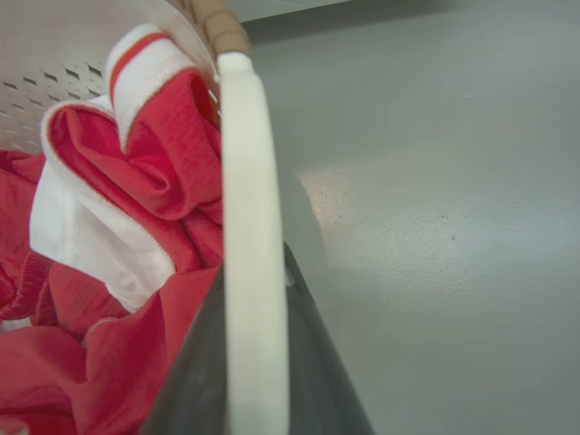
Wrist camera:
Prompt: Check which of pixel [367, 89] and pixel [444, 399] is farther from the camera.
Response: pixel [367, 89]

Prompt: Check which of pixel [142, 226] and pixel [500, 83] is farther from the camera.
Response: pixel [500, 83]

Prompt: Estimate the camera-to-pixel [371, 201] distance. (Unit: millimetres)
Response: 227

